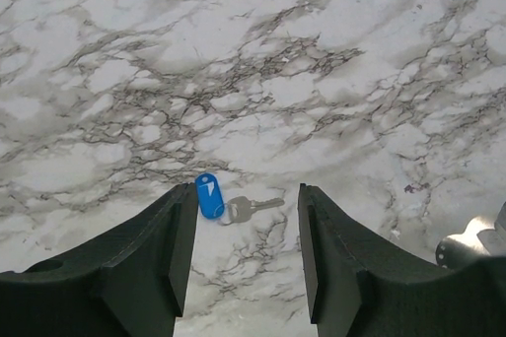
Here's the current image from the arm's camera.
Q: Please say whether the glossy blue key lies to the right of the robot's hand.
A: no
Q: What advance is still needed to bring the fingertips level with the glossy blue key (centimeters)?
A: 11.8cm
